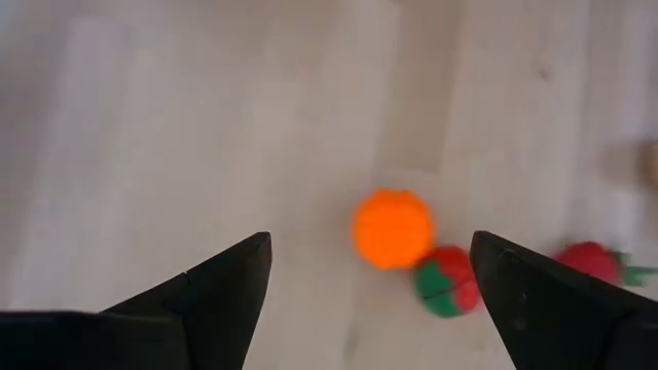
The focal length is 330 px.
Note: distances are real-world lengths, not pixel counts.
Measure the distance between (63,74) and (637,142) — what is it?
0.41m

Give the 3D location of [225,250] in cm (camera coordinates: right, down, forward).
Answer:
(-2.8, 1.6, 8.8)

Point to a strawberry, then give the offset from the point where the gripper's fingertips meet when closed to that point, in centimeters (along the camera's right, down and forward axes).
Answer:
(594, 261), offset (15.5, 2.7, 9.7)

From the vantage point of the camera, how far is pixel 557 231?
231 millimetres

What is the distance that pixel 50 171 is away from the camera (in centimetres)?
22.9

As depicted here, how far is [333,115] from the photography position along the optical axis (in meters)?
0.23

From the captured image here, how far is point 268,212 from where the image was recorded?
230 mm

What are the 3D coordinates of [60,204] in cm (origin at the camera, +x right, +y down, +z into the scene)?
(-18.8, 1.1, 22.8)

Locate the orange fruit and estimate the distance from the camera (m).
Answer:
(392, 228), 0.195 m

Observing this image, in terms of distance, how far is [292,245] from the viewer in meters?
0.23

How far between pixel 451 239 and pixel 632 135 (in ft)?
0.50

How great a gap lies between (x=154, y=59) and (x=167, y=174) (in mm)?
83

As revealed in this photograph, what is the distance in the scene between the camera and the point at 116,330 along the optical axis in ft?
0.16

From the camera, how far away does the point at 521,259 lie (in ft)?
0.27

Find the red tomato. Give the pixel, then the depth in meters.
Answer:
(446, 282), 0.189 meters

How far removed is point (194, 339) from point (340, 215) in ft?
0.53

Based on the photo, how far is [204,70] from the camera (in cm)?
23.6
